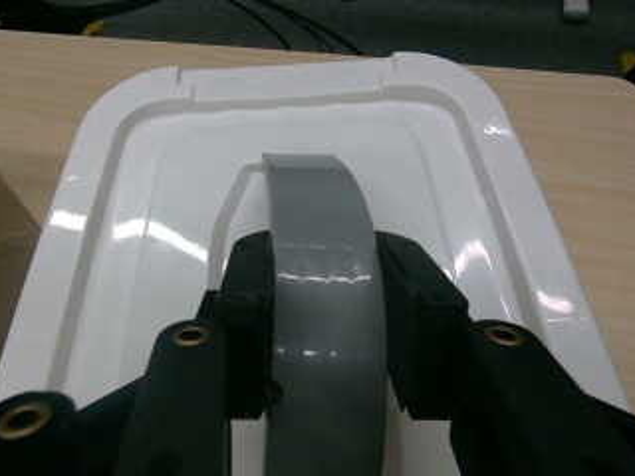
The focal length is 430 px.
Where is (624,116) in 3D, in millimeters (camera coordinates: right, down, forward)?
(238, -95, 354)

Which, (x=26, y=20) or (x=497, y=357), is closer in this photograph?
(x=497, y=357)

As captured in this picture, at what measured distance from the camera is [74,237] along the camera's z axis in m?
0.151

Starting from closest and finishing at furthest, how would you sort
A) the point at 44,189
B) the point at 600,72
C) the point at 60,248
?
the point at 60,248 < the point at 44,189 < the point at 600,72

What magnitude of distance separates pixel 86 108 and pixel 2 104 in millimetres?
81

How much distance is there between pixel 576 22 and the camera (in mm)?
1436

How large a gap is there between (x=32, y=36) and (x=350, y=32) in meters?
1.189

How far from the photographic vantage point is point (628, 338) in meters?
0.262

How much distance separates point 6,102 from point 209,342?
1.380 ft

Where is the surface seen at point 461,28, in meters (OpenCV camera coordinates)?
(0.465, -0.680, 1.433)

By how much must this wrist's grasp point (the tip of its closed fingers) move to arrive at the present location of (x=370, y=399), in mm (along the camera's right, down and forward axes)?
(10, 23, -29)

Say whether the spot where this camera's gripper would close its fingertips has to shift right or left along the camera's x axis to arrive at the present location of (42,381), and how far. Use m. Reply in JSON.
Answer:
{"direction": "left", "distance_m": 0.078}

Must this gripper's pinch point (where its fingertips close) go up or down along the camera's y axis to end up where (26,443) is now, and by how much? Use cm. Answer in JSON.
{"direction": "down", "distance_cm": 1.7}

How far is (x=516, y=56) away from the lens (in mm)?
1352

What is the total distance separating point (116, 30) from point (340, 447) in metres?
1.745

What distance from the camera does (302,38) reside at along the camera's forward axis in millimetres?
1427

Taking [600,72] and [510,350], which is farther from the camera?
[600,72]

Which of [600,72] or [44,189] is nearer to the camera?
[44,189]

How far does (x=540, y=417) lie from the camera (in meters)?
0.056

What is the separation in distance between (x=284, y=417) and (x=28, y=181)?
1.090ft

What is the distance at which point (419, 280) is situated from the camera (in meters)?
0.082

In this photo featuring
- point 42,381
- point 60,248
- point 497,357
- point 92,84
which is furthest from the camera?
point 92,84

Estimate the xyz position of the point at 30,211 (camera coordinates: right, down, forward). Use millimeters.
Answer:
(-213, -20, 303)

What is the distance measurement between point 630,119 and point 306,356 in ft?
1.244

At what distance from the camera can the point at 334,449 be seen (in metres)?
0.082

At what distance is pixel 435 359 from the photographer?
78mm

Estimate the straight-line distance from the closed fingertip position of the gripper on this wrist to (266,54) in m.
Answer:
0.339
